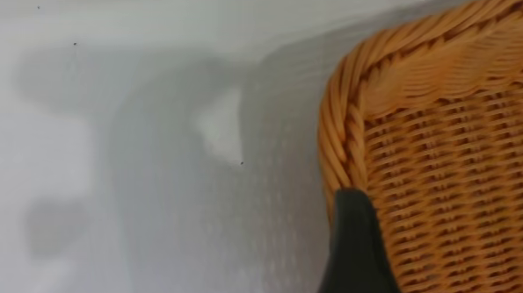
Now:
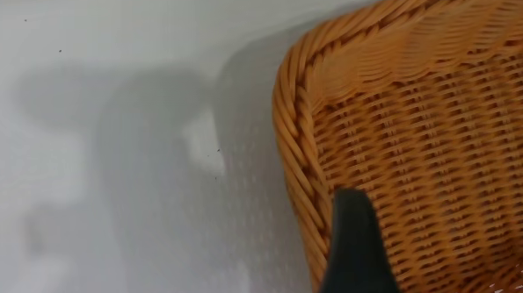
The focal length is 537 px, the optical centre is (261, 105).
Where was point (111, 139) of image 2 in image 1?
[125, 144]
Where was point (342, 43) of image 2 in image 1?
[402, 55]
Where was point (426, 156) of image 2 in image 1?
[470, 183]
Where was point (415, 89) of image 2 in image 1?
[461, 108]
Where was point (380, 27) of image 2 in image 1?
[445, 39]
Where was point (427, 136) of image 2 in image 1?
[472, 160]
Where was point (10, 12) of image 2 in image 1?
out of view
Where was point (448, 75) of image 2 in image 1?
[498, 94]
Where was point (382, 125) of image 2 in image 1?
[424, 146]
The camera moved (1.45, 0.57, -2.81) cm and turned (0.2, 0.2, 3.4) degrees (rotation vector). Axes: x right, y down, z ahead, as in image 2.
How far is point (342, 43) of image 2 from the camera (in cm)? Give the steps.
Same point in image 1: (402, 55)
Lens distortion: small
Without the rotation = (402, 55) rotated by (-0.2, -0.2, -3.4) degrees = (397, 49)
Shift in x = 397 − 342 = 55 px
Pixels from centre = 397 − 261 = 136 px
Depth = (focal length × move right − pixels from centre × move ahead) ÷ shift = (537 × 1.45 − 136 × (-2.81)) ÷ 55 = (778.65 − (-382.16)) ÷ 55 = 1160.81 ÷ 55 = 21.1 cm
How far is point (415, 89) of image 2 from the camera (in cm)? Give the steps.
Same point in image 1: (461, 108)
Lens distortion: small
Without the rotation = (461, 108) rotated by (-0.2, -0.2, -3.4) degrees = (459, 98)
Shift in x = 459 − 415 = 44 px
Pixels from centre = 459 − 261 = 198 px
Depth = (focal length × move right − pixels from centre × move ahead) ÷ shift = (537 × 1.45 − 198 × (-2.81)) ÷ 44 = (778.65 − (-556.38)) ÷ 44 = 1335.03 ÷ 44 = 30.3 cm
